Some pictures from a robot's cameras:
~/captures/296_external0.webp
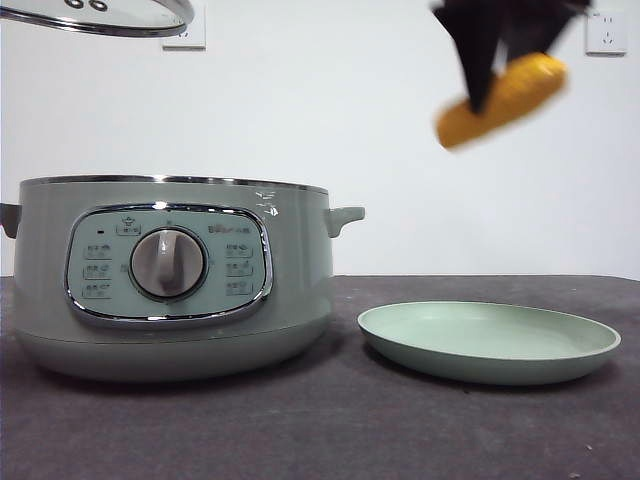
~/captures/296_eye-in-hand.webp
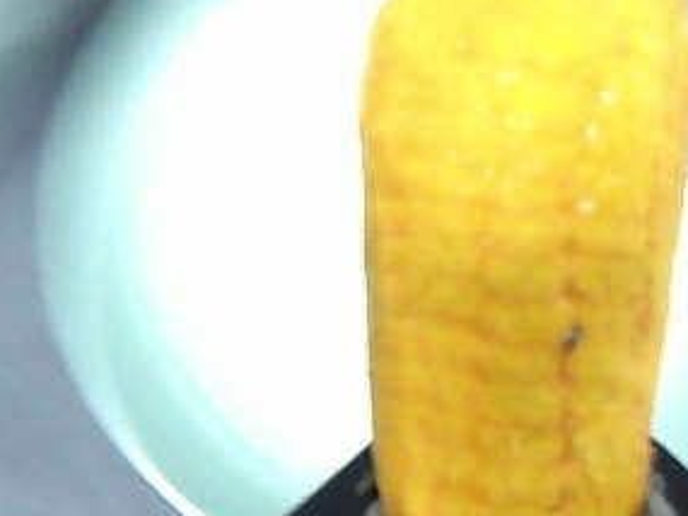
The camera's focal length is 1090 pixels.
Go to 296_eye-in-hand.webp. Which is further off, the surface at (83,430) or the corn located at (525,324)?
the surface at (83,430)
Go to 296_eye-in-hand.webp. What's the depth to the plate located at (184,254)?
31.5 centimeters
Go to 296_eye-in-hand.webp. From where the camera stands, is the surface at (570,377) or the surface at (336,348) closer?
the surface at (570,377)
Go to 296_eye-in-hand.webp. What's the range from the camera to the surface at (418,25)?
10.3 centimeters
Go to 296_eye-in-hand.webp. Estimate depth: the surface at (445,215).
10.1 centimeters
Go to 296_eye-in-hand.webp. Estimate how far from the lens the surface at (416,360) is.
10.5 centimeters
